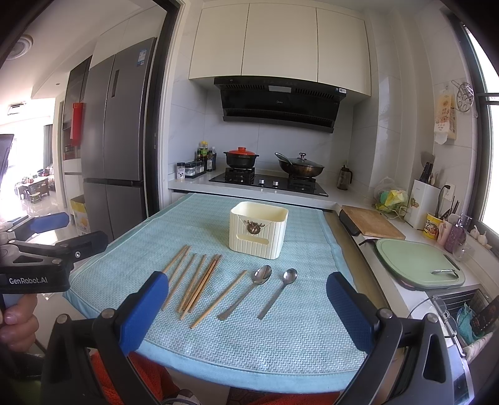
(1) With pixel x increasing to the right, is the green cutting board seen at <395, 253>'s x-coordinate minus the image centre's x negative or positive?
Solution: positive
(2) Would a gripper nudging the green cutting board seen at <395, 253> straight to the image's vertical midline push it right or left?
Solution: left
